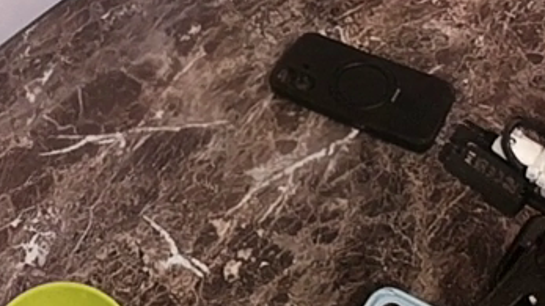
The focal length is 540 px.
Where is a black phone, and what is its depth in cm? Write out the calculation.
Position in the image: (371, 94)
Endpoints: (279, 59), (444, 121)
Size in the image = √((444 − 279)² + (121 − 59)²) = 176 px
Physical size ≈ 15.2 cm
Distance = focal length × physical size ÷ size in the image = 540 × 15.2 ÷ 176 = 46.6 cm
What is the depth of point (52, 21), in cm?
55.6
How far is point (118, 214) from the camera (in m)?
0.391
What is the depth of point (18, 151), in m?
0.437
